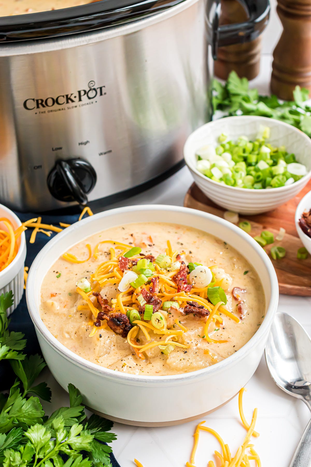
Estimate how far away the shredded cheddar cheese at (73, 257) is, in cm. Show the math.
Edges: (62, 258), (90, 247)
True size ≈ 2.5 cm
Size in pixels = √((90 - 62)² + (258 - 247)²) = 30 px
Focal length ≈ 950 px
Depth = focal length × true size / size in pixels = 950 × 2.5 / 30 = 79.2 cm
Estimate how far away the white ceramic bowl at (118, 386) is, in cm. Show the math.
Edges: (26, 303), (278, 303)
True size ≈ 18.2 cm
Size in pixels = 278 - 26 = 252 px
Depth = focal length × true size / size in pixels = 950 × 18.2 / 252 = 68.6 cm
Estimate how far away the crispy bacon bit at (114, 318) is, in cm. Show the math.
Edges: (92, 293), (132, 327)
True size ≈ 3.9 cm
Size in pixels = √((132 - 92)² + (327 - 293)²) = 52 px
Depth = focal length × true size / size in pixels = 950 × 3.9 / 52 = 71.2 cm
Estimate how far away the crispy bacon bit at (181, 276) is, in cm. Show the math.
Edges: (182, 261), (188, 291)
True size ≈ 2.4 cm
Size in pixels = √((188 - 182)² + (291 - 261)²) = 31 px
Depth = focal length × true size / size in pixels = 950 × 2.4 / 31 = 73.5 cm
